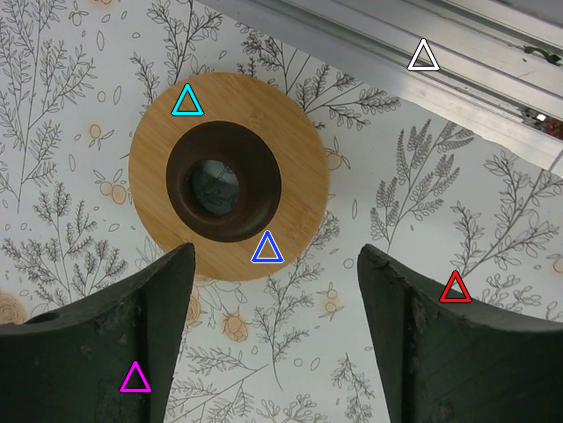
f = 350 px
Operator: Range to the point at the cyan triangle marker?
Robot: 18.7cm
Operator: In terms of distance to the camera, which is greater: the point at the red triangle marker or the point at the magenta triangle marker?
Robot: The point at the red triangle marker
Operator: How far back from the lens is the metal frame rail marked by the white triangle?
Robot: 17.5cm
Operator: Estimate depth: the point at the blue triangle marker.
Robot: 20.1cm
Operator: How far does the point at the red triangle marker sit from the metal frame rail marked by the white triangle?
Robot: 12.7cm
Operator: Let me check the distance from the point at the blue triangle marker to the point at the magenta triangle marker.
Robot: 11.8cm
